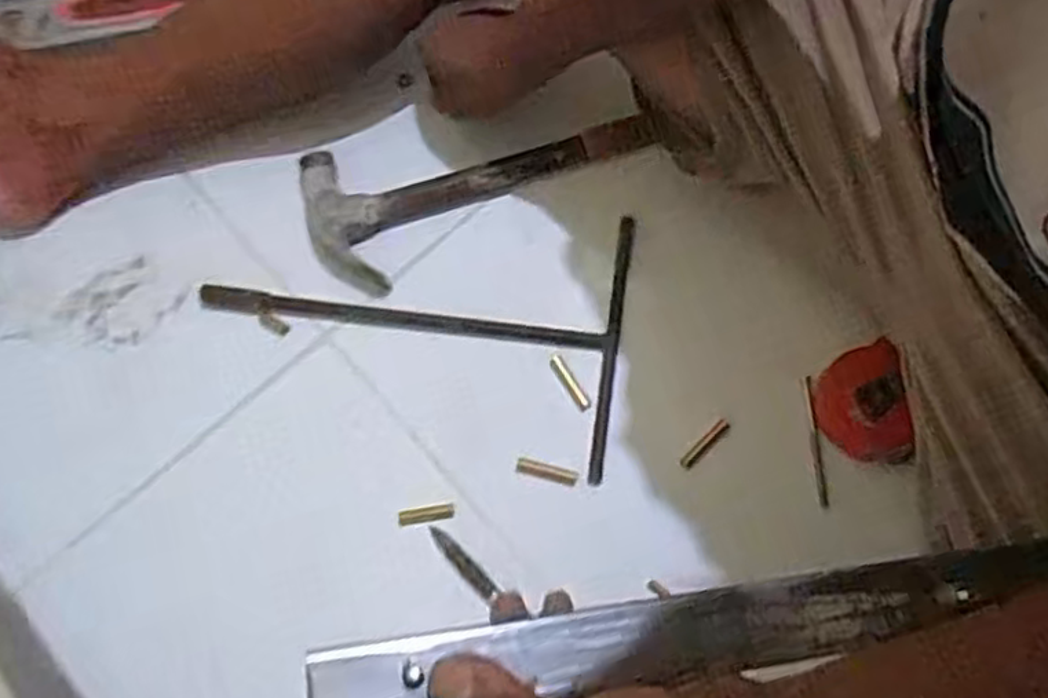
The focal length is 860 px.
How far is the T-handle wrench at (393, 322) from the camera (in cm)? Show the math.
Edge pixels: (198, 291), (621, 346)
Physical span across the line of sight ≈ 30.7 cm
Apparent span = √((621 - 198)² + (346 - 291)²) = 427 px
Depth = focal length × physical span / apparent span = 860 × 30.7 / 427 = 61.8 cm
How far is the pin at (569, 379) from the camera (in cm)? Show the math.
Edge pixels: (552, 355), (587, 410)
Physical span across the line of sight ≈ 4.6 cm
Apparent span = √((587 - 552)² + (410 - 355)²) = 65 px
Depth = focal length × physical span / apparent span = 860 × 4.6 / 65 = 60.9 cm
